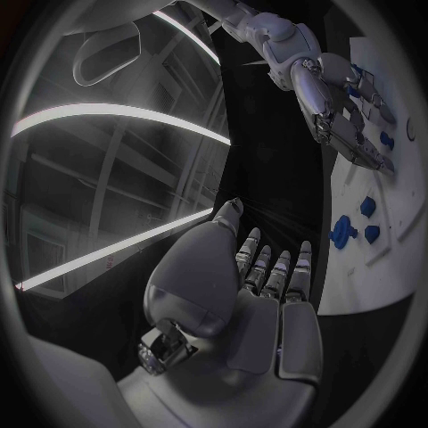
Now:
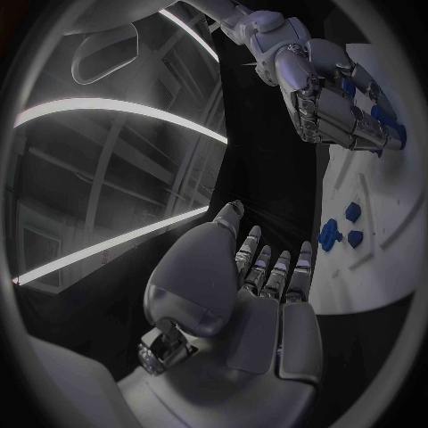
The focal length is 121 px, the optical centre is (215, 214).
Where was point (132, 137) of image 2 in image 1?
[134, 142]
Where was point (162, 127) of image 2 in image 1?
[164, 131]
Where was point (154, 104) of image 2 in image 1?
[156, 108]
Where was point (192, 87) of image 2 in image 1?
[193, 90]
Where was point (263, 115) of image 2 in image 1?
[265, 114]
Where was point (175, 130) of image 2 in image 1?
[177, 133]
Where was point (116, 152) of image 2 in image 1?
[119, 156]
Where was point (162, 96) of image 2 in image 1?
[164, 100]
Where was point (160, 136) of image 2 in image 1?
[162, 140]
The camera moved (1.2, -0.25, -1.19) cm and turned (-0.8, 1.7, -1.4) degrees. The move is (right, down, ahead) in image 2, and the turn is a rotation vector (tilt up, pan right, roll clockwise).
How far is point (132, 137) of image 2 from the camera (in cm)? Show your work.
Same point in image 1: (134, 142)
Lens distortion: too large to triangulate
Estimated depth: about 167.5 cm
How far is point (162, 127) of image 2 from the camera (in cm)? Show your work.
Same point in image 1: (164, 131)
Lens distortion: too large to triangulate
Estimated depth: about 196.7 cm
